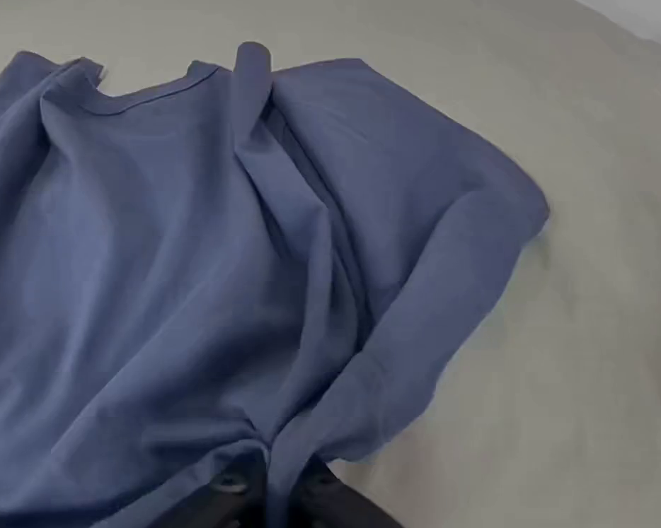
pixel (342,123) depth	20 cm
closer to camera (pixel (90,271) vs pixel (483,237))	pixel (90,271)
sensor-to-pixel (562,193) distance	25 cm
